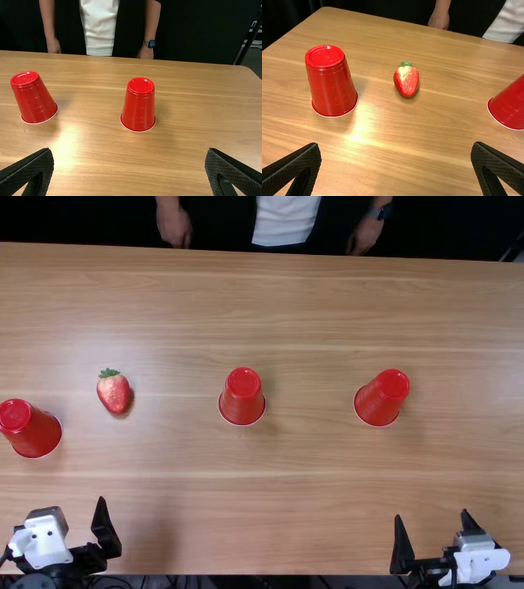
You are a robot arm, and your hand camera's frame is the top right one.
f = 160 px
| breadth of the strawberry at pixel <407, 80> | 0.057m |
